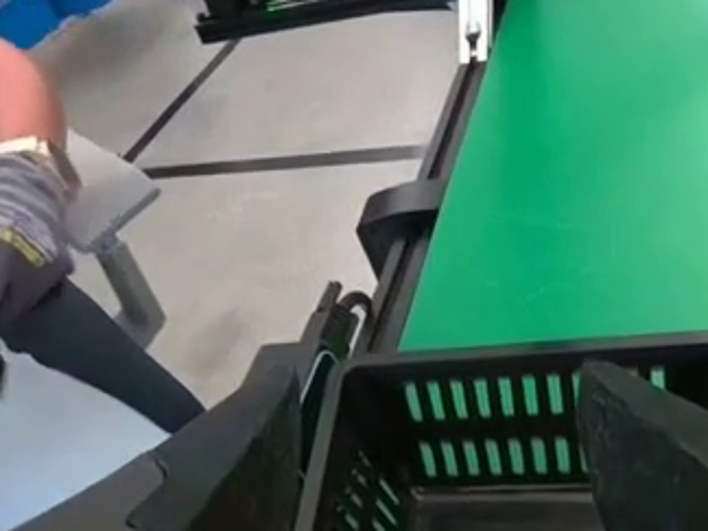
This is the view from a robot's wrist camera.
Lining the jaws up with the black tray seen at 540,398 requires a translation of 4 cm right and 5 cm down.
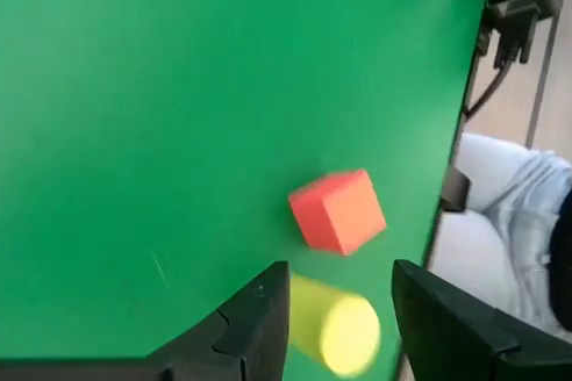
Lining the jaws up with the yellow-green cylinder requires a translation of 0 cm left and 3 cm down.
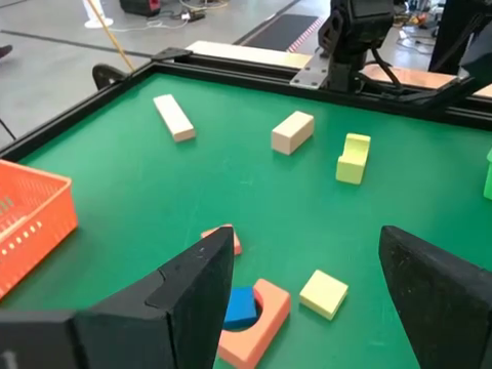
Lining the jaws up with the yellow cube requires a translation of 3 cm right and 12 cm down.
